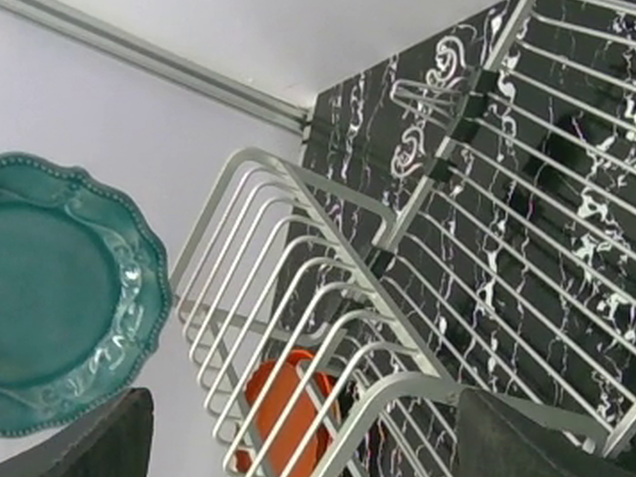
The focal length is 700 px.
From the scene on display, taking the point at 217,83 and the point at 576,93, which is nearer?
the point at 576,93

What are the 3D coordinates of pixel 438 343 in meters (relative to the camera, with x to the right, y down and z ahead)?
(0.112, 0.099, 0.648)

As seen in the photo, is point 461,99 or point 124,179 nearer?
point 461,99

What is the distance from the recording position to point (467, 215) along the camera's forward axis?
26.27 inches

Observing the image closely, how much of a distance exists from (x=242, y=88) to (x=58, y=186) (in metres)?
0.606

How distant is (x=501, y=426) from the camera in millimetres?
112

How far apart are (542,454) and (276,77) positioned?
0.932 m

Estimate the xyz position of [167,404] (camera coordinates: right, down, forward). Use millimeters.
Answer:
(-209, 230, 948)

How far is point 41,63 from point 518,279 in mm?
658

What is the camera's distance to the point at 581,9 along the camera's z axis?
2.057 ft

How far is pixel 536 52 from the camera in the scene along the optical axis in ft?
2.162

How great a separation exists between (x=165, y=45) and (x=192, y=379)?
0.454m

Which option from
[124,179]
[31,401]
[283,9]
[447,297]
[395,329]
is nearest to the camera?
[395,329]

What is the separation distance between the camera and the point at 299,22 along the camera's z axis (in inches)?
32.98

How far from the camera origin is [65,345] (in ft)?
1.629

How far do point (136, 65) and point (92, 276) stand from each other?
54.3 cm

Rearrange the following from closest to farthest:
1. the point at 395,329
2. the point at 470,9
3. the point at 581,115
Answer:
1. the point at 395,329
2. the point at 581,115
3. the point at 470,9

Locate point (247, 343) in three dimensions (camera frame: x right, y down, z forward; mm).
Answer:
(-102, 153, 1001)

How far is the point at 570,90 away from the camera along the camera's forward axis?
0.607 meters

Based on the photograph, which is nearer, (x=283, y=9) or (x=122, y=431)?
(x=122, y=431)

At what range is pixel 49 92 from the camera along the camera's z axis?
906 mm

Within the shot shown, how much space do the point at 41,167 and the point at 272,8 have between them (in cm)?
45.2

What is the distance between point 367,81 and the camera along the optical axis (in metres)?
0.913
